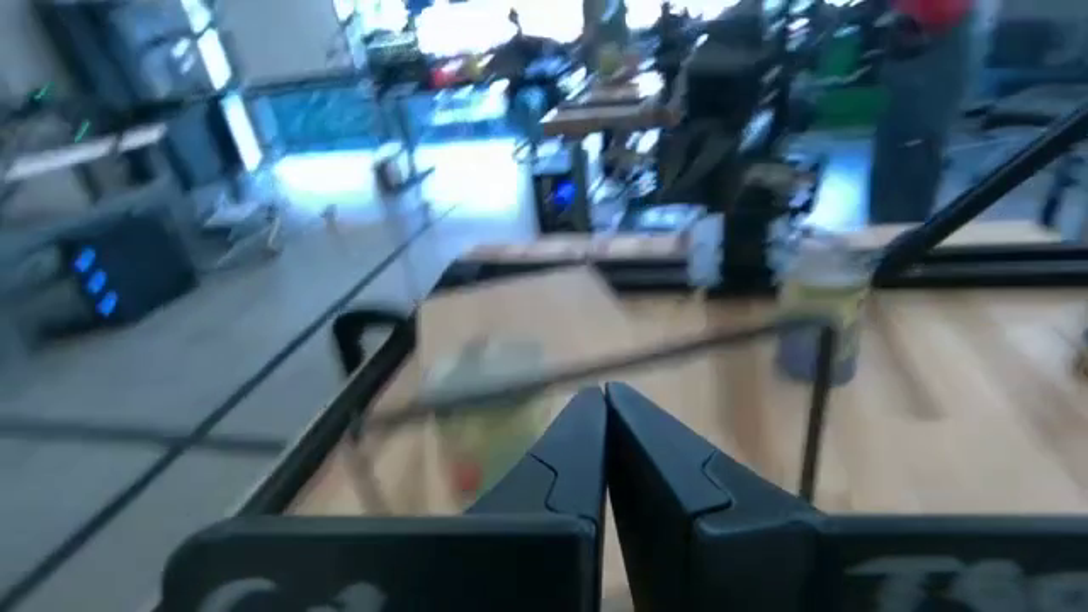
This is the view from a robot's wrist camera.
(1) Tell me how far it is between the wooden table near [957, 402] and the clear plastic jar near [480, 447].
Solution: 0.385 meters
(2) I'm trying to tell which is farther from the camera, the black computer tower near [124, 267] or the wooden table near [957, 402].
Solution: The black computer tower
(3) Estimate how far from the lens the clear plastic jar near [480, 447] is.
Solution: 0.277 meters
